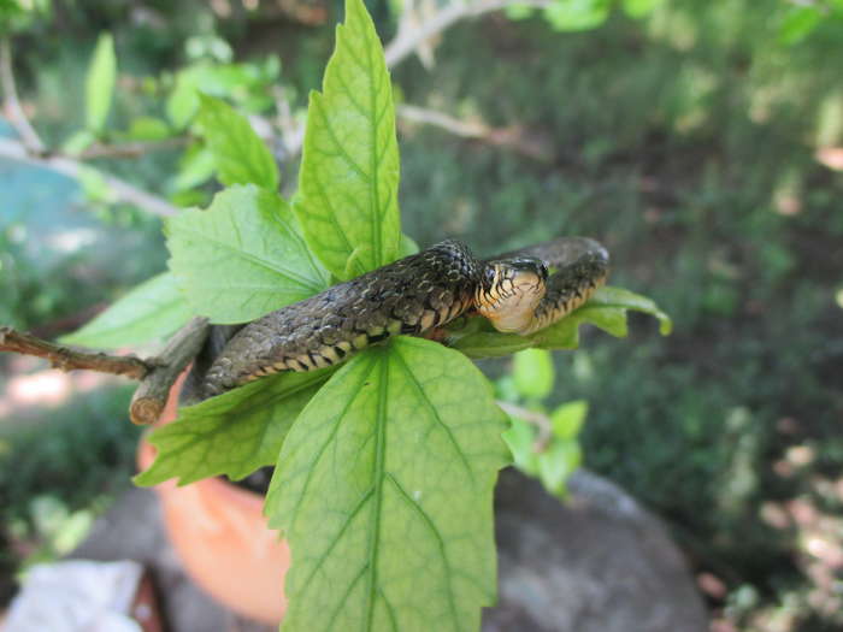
Tell me how long the gray rock near (534, 561) is, end to end. (in mm) Number only. 477
From this vantage point, how far off is the gray rock near (534, 561) (mm)? Number only. 632
